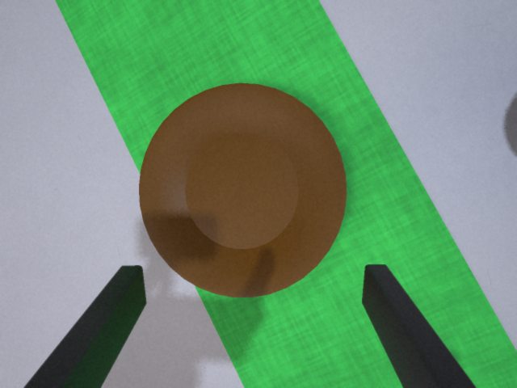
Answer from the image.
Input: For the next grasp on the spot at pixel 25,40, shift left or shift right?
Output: left
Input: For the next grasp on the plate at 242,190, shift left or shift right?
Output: left
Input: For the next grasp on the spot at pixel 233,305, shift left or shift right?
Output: left
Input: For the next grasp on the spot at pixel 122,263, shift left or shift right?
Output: left
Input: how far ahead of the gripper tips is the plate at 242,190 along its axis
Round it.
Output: 7 in
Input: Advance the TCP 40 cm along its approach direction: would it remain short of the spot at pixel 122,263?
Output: no
